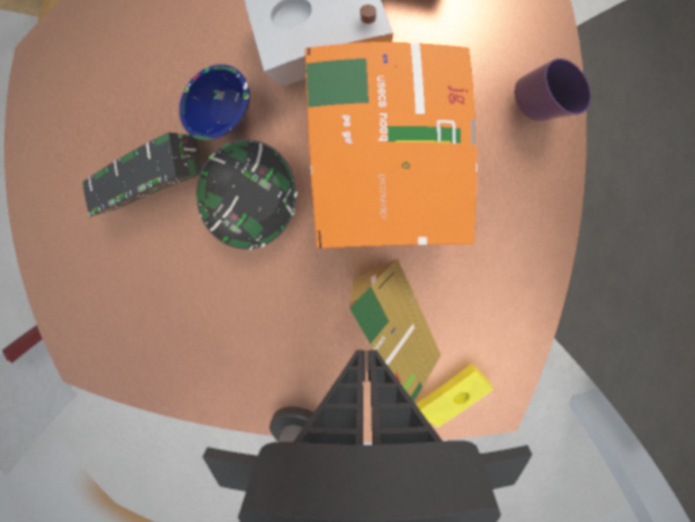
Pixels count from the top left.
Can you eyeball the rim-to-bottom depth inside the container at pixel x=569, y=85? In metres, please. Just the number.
0.065
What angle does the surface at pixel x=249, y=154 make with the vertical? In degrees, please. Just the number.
46
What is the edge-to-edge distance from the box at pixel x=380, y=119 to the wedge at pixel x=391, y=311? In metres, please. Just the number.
0.035
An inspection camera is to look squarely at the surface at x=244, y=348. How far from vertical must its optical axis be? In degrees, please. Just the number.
0
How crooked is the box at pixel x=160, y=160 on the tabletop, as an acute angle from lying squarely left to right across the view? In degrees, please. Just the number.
10
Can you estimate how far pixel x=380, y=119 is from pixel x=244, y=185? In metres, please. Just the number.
0.170
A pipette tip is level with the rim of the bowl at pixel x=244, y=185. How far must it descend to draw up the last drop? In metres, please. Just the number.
0.026
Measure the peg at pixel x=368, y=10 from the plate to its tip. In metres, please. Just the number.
0.014
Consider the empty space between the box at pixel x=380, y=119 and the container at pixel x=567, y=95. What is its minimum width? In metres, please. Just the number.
0.080
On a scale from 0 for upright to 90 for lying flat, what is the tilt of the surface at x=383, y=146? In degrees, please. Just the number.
90
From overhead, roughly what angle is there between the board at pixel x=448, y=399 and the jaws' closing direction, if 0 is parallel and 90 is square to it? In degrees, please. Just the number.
46
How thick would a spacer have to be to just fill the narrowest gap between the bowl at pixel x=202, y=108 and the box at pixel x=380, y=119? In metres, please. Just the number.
0.065
